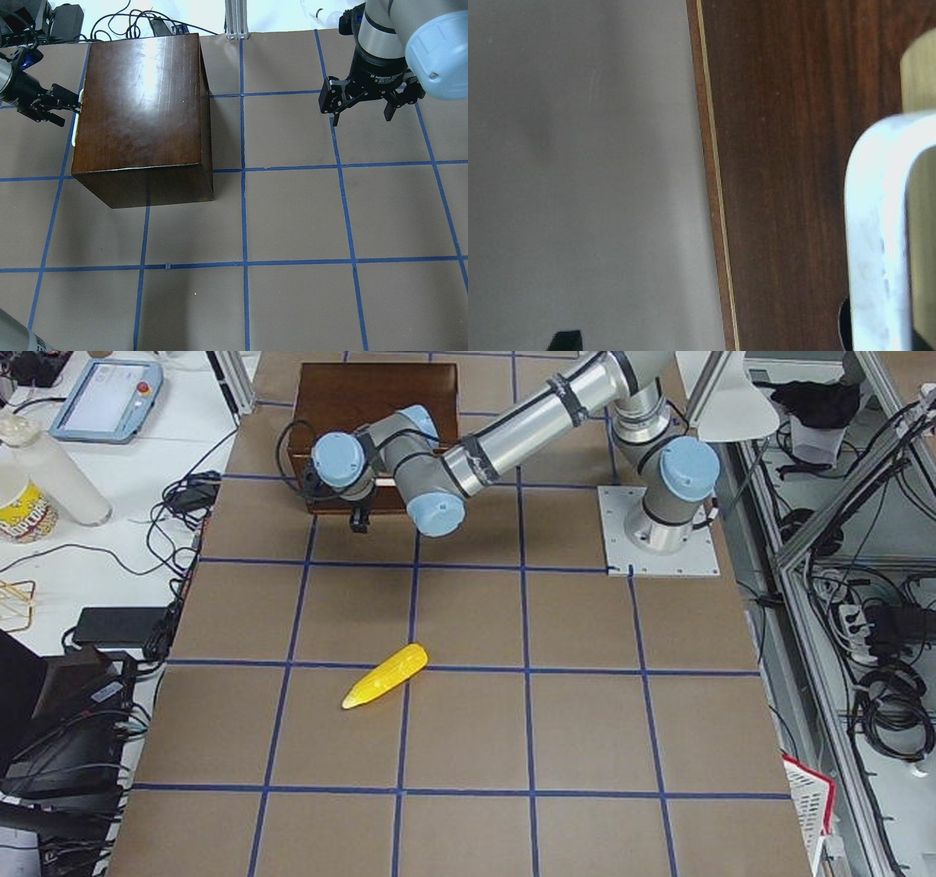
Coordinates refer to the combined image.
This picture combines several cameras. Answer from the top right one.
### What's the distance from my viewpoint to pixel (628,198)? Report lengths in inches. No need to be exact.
Looks like 10 in.

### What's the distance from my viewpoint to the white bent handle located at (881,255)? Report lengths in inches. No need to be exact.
Looks like 5 in.

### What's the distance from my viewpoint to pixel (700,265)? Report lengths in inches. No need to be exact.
Looks like 11 in.

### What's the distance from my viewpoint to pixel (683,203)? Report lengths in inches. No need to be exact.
Looks like 11 in.

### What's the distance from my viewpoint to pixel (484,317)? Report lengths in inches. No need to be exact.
Looks like 9 in.

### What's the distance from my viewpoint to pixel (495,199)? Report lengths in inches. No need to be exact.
Looks like 9 in.

